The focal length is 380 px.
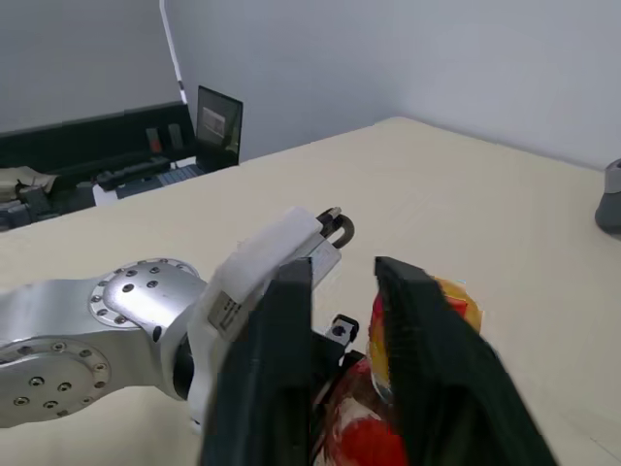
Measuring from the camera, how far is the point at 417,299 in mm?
76

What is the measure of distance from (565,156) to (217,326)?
2.023 feet

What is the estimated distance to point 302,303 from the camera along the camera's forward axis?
0.242 feet

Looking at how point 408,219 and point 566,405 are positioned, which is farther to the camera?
point 408,219

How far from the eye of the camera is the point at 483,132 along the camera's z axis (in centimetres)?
66.3

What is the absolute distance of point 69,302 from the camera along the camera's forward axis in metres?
0.190

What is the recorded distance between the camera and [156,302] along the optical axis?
193mm

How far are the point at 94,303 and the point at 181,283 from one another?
43 millimetres

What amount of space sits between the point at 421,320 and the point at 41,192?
5.175 ft

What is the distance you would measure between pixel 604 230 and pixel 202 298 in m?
0.441

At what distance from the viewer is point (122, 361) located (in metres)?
0.192

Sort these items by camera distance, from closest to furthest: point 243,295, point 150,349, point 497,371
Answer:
point 497,371 → point 243,295 → point 150,349

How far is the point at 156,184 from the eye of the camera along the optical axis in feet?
2.891

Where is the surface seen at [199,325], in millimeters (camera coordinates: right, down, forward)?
(-38, 33, 136)

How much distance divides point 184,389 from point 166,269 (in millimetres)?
65

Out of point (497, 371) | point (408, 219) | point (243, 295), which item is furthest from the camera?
point (408, 219)

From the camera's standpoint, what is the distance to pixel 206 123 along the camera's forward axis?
87.0 centimetres

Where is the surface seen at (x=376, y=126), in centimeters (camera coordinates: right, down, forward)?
(13.9, -20.7, 74.8)

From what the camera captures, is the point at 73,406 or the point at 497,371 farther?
the point at 73,406

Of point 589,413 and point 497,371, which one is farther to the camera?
point 589,413

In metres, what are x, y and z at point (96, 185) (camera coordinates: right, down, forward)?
(-0.496, -0.111, 0.904)

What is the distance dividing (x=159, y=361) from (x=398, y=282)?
14.9 cm

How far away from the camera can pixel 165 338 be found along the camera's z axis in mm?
183
